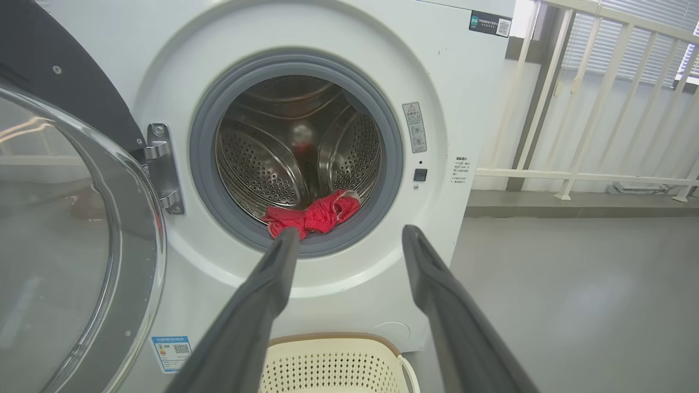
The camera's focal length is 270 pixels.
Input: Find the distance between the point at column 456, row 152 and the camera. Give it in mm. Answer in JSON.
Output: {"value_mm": 436}
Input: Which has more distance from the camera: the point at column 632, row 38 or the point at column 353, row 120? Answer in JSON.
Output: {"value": "point at column 632, row 38"}
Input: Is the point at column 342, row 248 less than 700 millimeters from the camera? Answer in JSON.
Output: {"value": true}
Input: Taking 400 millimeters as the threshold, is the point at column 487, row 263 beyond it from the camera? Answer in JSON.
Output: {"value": true}
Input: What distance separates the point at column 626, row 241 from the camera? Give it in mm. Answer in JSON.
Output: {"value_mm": 1221}
